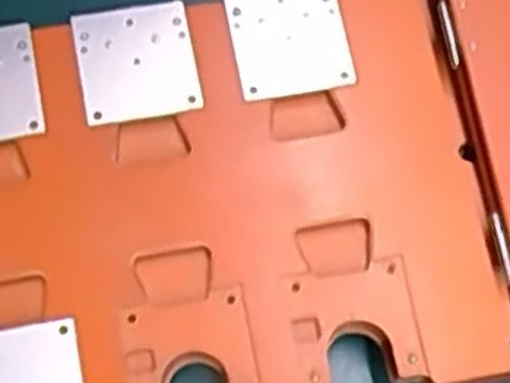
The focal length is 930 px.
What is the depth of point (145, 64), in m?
0.357
